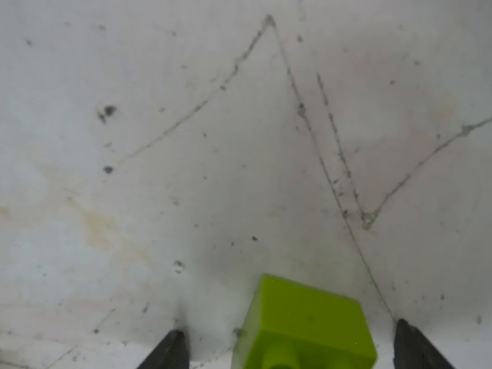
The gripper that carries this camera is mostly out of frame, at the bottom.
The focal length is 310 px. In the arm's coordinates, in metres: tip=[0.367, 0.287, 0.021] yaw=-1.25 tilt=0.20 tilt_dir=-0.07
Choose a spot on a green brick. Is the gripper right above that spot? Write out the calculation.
Green brick: at (300, 358)
Going straight down, the gripper lands at: (291, 349)
Offset right in the picture ≈ 0.001 m
Offset up in the picture ≈ 0.013 m (measured in the arm's xy plane; from this camera angle, the point appears below the landing spot)
Picture right, in the arm's axes = (cos(yaw), sin(yaw)) = (cos(-1.25), sin(-1.25)) = (0.315, -0.949)
Picture up, in the arm's axes = (-sin(yaw), cos(yaw)) = (0.949, 0.315)
Move = offset right × picture right + offset up × picture up = 0.001 × (0.315, -0.949) + 0.013 × (0.949, 0.315) = (0.013, 0.003) m
Target = tip + move = (0.367, 0.287) + (0.013, 0.003) = (0.380, 0.290) m
Distance to move = √(0.013² + 0.003²) = 0.013 m
Lined up (within 0.02 m)? 0.013 < 0.02, so yes
